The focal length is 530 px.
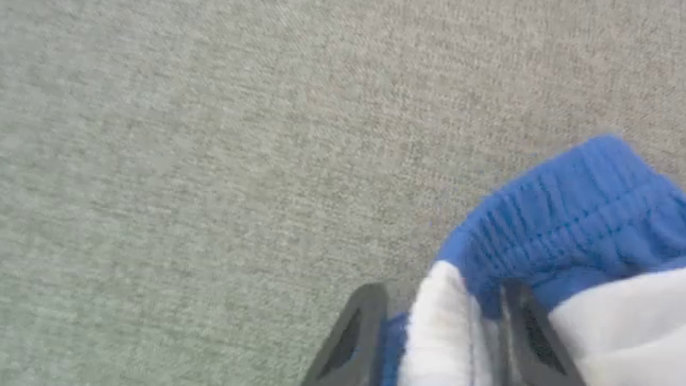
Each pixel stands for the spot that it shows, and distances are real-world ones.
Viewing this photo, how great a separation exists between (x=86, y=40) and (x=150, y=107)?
0.02m

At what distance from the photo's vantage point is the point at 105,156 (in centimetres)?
12.8

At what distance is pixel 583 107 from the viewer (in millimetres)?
129

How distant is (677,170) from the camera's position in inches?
4.81

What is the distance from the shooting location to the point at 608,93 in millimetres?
130

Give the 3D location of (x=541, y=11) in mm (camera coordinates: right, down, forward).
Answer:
(53, -49, 139)

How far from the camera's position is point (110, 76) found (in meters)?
0.13

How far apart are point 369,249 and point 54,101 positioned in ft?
0.25

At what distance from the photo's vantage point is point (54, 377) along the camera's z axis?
0.11 metres

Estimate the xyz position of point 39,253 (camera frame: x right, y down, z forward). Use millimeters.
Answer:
(-60, 12, 122)

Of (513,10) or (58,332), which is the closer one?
(58,332)

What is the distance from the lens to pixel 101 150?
5.05 inches

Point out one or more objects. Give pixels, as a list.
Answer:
- waistband [575,202]

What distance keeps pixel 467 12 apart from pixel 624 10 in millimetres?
46

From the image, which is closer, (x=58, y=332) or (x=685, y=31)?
(x=58, y=332)

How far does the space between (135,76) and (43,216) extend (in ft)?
0.12

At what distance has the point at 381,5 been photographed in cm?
14.0
